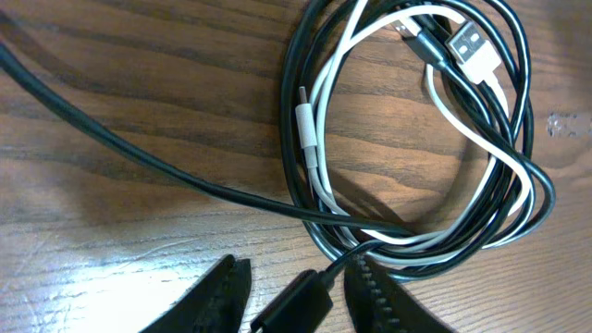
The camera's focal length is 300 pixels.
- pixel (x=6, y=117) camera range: 9.3 centimetres
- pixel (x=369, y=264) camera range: 8.5 centimetres
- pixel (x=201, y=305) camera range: 6.3 centimetres
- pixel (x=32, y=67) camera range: 9.4 centimetres
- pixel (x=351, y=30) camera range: 12.6 centimetres
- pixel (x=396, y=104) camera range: 15.5 centimetres
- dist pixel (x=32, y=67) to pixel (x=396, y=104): 14.7 centimetres
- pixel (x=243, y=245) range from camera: 12.9 centimetres
